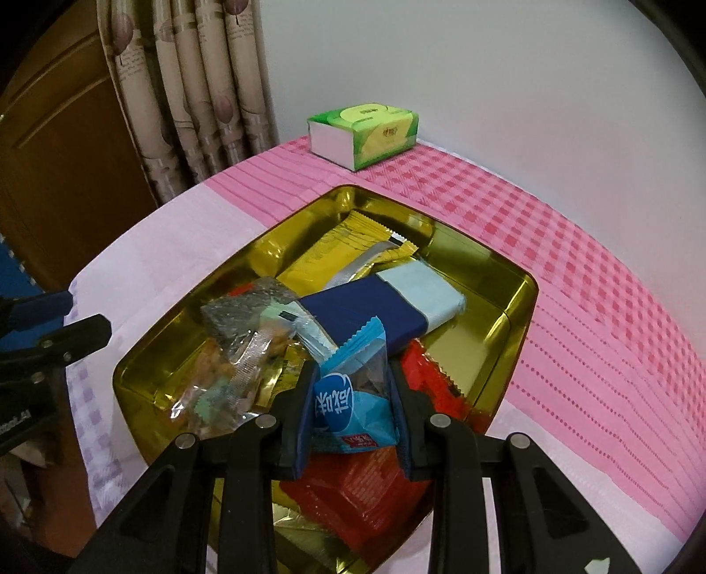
Looking at this photo, what's the depth of pixel (331, 163)?
0.334m
How much extra distance from the camera does pixel (360, 201) have compared with pixel (317, 306)?
0.064m
Please tell me the depth of pixel (485, 224) as seen from the camera.
0.257m
how about pixel (401, 374), is it farther than 0.06m from the camera
Write 1 for yes and 0 for no.
1
